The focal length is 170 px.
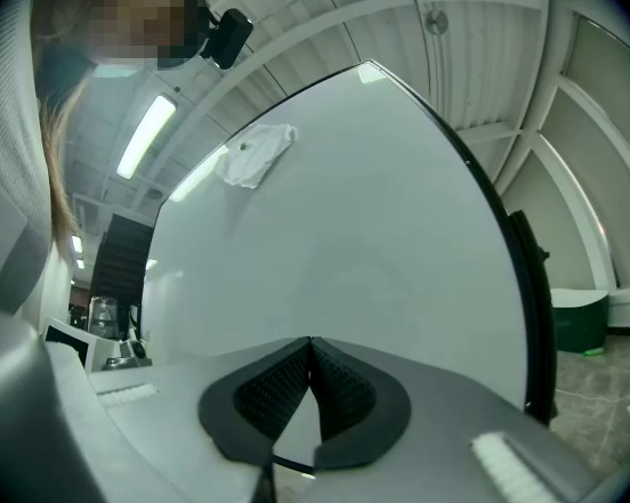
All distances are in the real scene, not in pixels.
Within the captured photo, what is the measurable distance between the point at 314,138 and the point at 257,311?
1.108 ft

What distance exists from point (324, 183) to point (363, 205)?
80 mm

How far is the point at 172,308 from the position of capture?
15.70 inches

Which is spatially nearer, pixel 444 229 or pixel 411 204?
pixel 444 229

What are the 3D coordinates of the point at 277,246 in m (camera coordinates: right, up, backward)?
(-0.060, 0.007, -0.272)

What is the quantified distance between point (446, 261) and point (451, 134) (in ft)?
0.639

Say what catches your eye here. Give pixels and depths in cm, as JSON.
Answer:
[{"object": "whiteboard", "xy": [339, 241], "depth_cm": 22.5}]

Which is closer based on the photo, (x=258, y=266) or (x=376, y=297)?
(x=376, y=297)

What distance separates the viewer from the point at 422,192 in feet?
0.624

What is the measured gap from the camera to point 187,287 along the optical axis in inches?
14.88

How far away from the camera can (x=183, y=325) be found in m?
0.354

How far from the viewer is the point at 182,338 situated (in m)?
0.347

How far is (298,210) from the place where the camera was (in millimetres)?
272

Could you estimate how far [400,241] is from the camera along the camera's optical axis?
0.622 feet

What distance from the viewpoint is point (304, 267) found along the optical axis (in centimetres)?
23.9

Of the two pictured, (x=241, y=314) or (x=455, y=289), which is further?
(x=241, y=314)

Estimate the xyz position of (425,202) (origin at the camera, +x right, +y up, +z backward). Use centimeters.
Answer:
(13.5, 6.0, -18.6)

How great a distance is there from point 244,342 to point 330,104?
1.688 feet
